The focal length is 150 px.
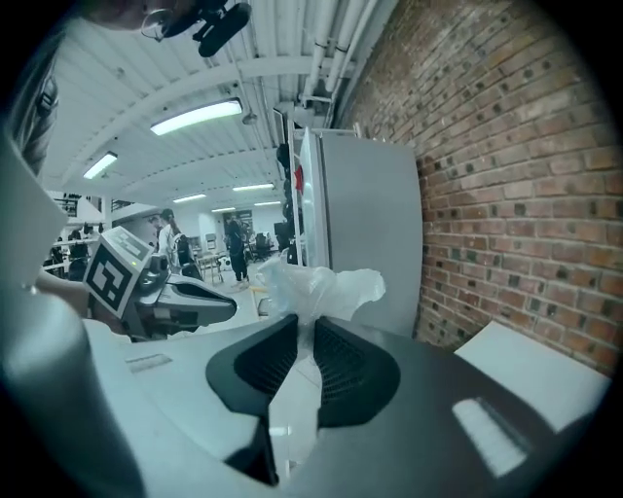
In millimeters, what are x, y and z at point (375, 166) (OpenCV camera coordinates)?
(280, -337, 557)

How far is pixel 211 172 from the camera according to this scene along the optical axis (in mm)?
2975

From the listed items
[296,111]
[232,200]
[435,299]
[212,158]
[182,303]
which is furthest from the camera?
[232,200]

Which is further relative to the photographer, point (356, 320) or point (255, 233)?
point (255, 233)

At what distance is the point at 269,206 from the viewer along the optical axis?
11.078 feet

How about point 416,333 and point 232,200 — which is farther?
point 232,200

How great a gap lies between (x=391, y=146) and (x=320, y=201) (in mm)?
455

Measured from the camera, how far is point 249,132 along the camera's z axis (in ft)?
6.733

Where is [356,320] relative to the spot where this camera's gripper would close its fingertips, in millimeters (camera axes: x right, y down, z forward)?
(221, 294, 507)

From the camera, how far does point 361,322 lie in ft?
2.028

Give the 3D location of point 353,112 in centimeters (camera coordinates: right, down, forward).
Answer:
(44.4, -134.9, 115.1)

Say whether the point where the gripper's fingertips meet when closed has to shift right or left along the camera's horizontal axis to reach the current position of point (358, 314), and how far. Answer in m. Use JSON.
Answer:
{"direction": "right", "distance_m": 0.228}

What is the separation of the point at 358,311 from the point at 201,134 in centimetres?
315.9

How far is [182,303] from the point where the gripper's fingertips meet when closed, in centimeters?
14.4

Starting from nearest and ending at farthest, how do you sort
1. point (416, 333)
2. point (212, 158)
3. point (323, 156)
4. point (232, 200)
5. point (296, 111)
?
point (323, 156), point (416, 333), point (296, 111), point (212, 158), point (232, 200)

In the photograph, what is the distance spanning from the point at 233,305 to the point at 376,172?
67.2 cm

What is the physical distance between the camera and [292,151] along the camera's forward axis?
995 mm

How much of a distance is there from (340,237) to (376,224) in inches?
6.75

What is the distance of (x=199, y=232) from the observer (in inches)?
125.20

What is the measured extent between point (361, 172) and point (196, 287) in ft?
2.109

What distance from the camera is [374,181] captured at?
56.3 cm

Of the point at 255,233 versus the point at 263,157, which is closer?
the point at 263,157

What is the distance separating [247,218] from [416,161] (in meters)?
3.388

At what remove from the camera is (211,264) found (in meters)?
3.114

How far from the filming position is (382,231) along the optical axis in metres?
0.588

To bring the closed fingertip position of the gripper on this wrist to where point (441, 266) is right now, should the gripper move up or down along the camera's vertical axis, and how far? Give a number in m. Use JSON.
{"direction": "down", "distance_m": 0.050}

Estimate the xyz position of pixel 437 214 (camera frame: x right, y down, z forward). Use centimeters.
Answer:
(62.1, -14.9, 57.4)
